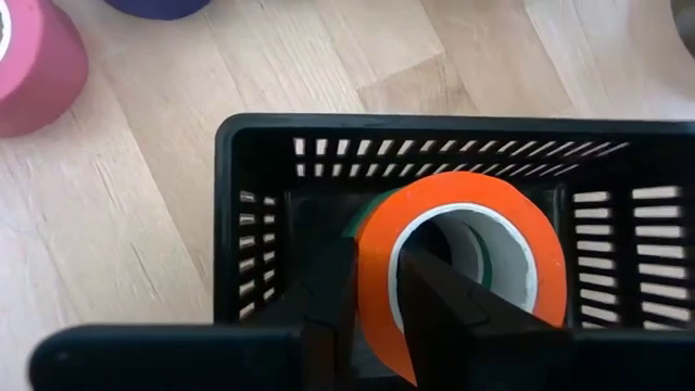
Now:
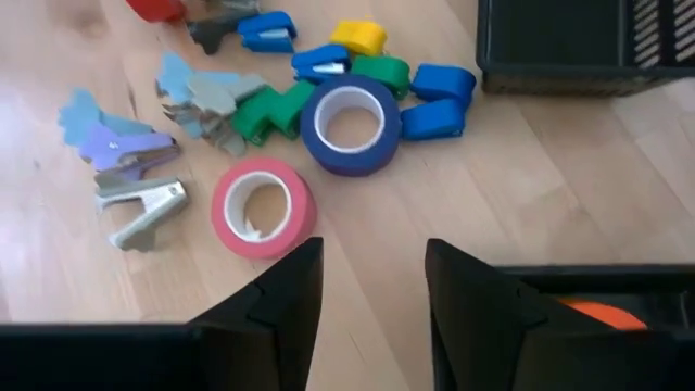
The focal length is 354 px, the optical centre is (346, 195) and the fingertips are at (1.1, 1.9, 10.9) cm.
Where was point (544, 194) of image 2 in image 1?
[417, 63]
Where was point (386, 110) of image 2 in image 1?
out of view
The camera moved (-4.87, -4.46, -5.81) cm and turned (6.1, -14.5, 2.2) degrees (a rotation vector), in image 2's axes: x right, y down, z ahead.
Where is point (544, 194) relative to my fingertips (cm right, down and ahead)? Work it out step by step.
Same point in image 1: (417, 63)
Lens distortion: small
With the camera's turn undone = (417, 63) rotated by (-6.1, 14.5, -2.2) degrees = (508, 91)
Parallax in y = 91 - 194 = -103 px
Pixels from centre = 91 - 195 = -104 px
Depth = (focal length * move down - pixels from centre * move ahead) / parallax = (354 * (-4.46) - (-104) * (-5.81)) / (-103) = (-1578.84 - 604.24) / (-103) = -2183.08 / (-103) = 21.2 cm
Right of the camera ≈ 12.0 cm
Down from the camera ≈ 0.0 cm
From the fingertips = (right, down, depth) - fingertips = (12.0, 0.0, 21.2) - (1.1, 1.9, 10.9) = (10.9, -1.9, 10.3) cm
Would the fingertips close on that exact spot? no
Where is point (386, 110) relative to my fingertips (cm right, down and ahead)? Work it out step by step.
Same point in image 1: out of view, so can't triangulate
Estimated depth ≈ 21.0 cm
Right of the camera = (x - centre x) * depth / focal length = (386 - 346) * 21.0 / 354 = 2.4 cm
Down from the camera = (y - centre y) * depth / focal length = (110 - 195) * 21.0 / 354 = -5.0 cm
From the fingertips = (right, down, depth) - fingertips = (2.4, -5.0, 21.0) - (1.1, 1.9, 10.9) = (1.3, -6.9, 10.1) cm
Would the fingertips close on that exact spot? no
